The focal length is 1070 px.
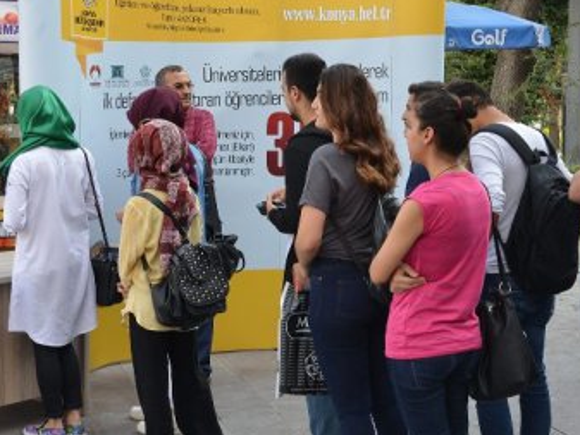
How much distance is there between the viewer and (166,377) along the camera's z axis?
4.75m

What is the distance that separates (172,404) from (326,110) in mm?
2103

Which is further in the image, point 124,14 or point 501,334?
point 124,14

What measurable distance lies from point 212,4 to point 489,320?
3.57 meters

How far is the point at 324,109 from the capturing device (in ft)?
12.3

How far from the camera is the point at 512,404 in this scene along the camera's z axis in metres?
5.80

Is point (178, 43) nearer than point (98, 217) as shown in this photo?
No

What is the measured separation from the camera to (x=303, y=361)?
167 inches

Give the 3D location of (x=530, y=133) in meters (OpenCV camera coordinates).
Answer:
(0.94, -0.33, 4.19)

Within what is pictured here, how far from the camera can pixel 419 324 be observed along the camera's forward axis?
132 inches

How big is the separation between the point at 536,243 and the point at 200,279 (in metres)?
1.45

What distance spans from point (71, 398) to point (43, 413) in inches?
16.4

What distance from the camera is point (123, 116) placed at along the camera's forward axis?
20.4 feet

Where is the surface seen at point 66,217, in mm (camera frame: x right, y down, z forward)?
(-1077, 0, 5199)

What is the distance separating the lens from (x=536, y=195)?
3873mm

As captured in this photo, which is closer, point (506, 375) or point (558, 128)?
point (506, 375)

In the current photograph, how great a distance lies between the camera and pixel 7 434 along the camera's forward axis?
5.45 m

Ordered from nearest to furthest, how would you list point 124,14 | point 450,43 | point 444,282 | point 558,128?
1. point 444,282
2. point 124,14
3. point 450,43
4. point 558,128

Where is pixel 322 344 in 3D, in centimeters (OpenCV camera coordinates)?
(12, 45, 382)

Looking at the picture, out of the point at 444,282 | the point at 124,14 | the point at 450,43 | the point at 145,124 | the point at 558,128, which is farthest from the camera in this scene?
the point at 558,128

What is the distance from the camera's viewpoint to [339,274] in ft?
12.3

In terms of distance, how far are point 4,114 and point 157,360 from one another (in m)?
7.68

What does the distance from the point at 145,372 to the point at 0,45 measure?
7.00 metres
